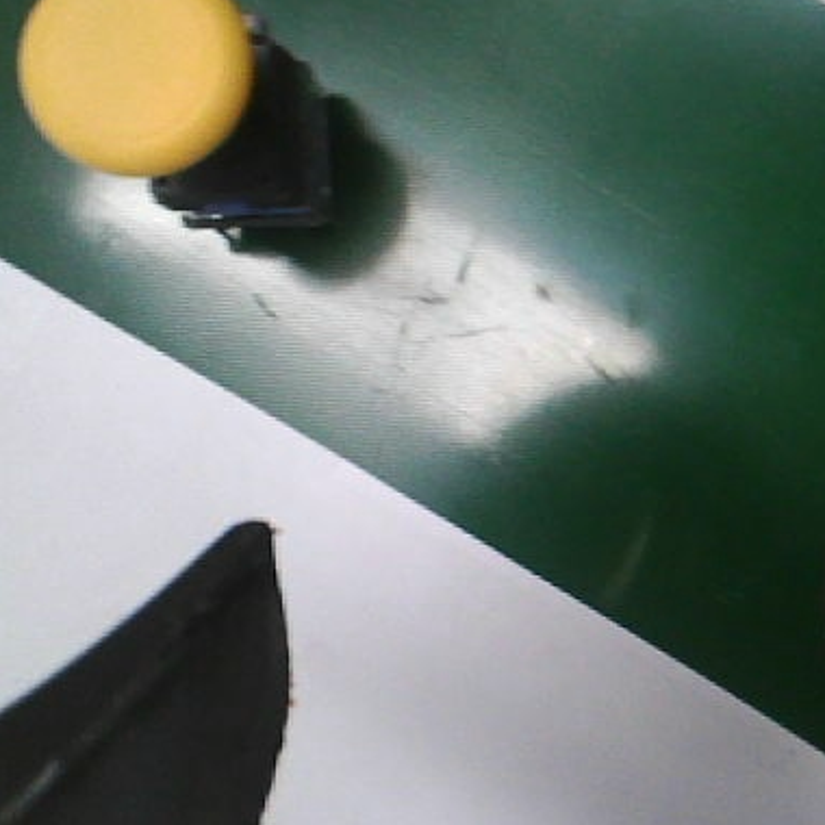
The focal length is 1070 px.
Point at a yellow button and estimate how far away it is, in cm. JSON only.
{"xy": [135, 64], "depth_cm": 17.3}
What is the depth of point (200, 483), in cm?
31.7
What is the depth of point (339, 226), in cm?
25.1
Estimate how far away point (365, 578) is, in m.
0.311
